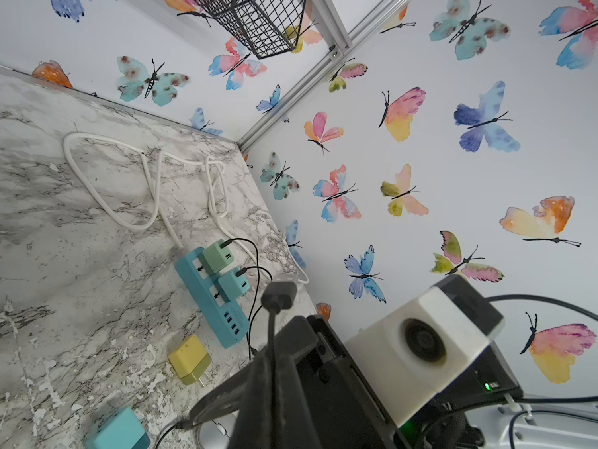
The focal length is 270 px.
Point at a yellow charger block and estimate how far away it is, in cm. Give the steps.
Pixel: (189, 358)
Edges: (180, 345), (201, 376)
Apparent span = √((201 − 180)² + (376 − 345)²) = 37 px
Actual span ≈ 4.9 cm
Depth = focal length × actual span ÷ apparent span = 270 × 4.9 ÷ 37 = 35.8 cm
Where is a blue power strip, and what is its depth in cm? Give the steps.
Pixel: (227, 318)
Edges: (187, 254), (240, 340)
Apparent span = √((240 − 187)² + (340 − 254)²) = 101 px
Actual span ≈ 15.8 cm
Depth = focal length × actual span ÷ apparent span = 270 × 15.8 ÷ 101 = 42.2 cm
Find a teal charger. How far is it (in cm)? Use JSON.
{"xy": [120, 433], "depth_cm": 26.7}
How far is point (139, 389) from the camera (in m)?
0.320
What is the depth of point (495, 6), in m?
0.577
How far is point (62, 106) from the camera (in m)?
0.423
